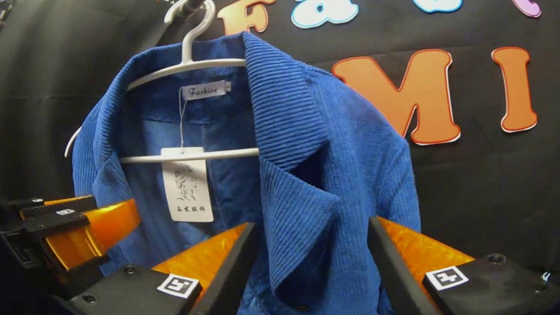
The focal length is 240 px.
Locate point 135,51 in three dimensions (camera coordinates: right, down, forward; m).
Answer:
(-0.690, -0.508, 0.813)

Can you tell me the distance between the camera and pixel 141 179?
227 mm

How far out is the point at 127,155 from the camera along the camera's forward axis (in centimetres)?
22.0

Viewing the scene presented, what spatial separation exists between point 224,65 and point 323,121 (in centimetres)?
11.6

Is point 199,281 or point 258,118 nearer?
point 199,281

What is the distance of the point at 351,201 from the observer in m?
0.178

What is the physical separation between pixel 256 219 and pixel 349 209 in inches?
4.52

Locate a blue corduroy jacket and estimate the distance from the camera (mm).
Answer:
[304,162], 185 mm

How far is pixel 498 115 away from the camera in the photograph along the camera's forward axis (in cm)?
48.0

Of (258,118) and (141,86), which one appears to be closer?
(258,118)

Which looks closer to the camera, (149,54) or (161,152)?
(149,54)

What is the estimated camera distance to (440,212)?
0.628 meters

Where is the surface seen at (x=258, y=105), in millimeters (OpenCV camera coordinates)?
(-18, -48, 184)

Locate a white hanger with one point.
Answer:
(187, 68)

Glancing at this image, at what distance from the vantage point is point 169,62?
0.686 feet

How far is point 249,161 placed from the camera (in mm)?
237

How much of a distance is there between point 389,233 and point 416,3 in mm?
798

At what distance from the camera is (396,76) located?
58.6 centimetres

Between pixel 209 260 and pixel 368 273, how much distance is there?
0.150 meters
